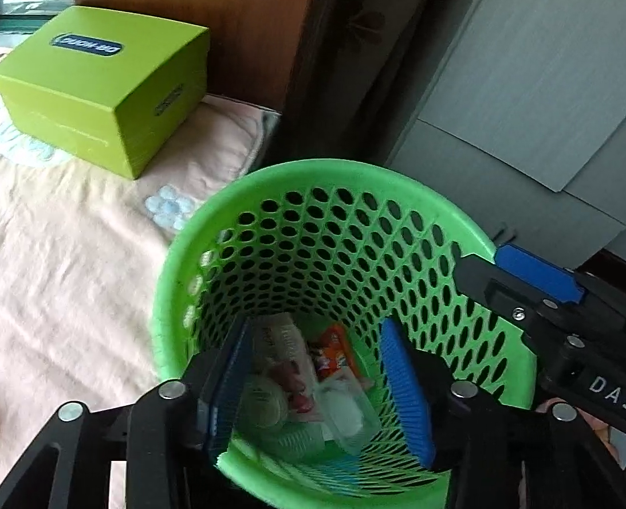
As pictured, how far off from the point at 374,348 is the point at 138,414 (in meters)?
0.398

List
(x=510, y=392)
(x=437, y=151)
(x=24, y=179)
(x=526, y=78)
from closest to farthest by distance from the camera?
1. (x=510, y=392)
2. (x=24, y=179)
3. (x=526, y=78)
4. (x=437, y=151)

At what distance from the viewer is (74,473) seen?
48 millimetres

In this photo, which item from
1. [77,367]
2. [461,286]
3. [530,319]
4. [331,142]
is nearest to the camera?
[530,319]

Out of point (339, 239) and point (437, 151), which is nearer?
point (339, 239)

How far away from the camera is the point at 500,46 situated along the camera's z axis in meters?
0.430

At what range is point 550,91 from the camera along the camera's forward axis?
45.7 centimetres

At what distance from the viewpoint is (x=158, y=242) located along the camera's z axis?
0.856ft

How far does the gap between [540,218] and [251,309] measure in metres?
0.700

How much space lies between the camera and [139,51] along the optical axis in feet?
0.797

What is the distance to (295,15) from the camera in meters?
0.283

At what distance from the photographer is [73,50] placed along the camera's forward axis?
232 mm

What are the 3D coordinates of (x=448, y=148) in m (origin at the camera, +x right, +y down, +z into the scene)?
(0.261, -0.202, 0.621)

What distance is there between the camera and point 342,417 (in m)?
0.380

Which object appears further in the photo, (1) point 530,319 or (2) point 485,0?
(2) point 485,0

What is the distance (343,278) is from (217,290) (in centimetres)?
15.6

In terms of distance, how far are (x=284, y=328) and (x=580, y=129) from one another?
624mm

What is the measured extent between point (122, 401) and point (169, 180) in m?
0.194

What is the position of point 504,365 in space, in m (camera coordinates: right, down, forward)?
(0.154, 0.092, 0.245)

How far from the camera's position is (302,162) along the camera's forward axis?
0.278 metres

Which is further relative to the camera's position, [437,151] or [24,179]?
[437,151]

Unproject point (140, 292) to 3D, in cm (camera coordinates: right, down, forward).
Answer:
(-12.7, 2.9, 23.7)

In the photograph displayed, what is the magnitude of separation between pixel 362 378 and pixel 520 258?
28.8 cm
